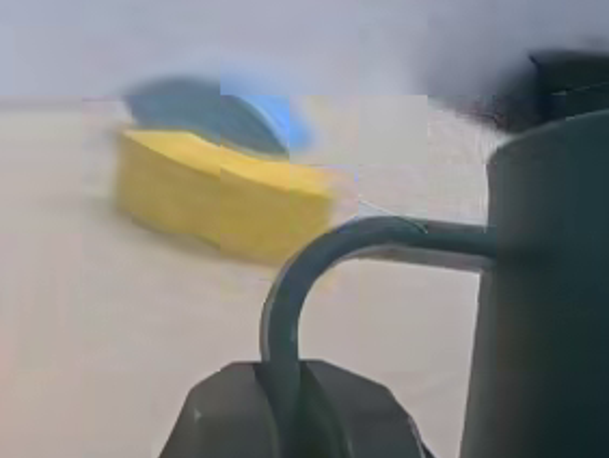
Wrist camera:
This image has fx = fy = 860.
Question: Estimate the camera's range to the spot at (441,72). Report lengths in cm.
Answer: 87.9

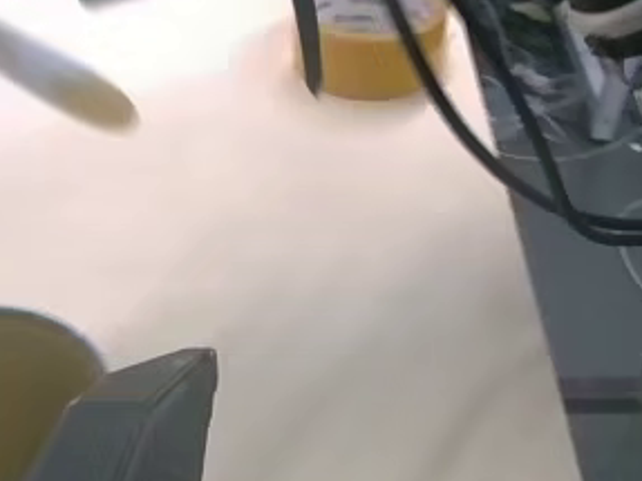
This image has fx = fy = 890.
Question: Estimate the camera's range to the spot at (461,459). Report lengths in cm.
Answer: 34.1

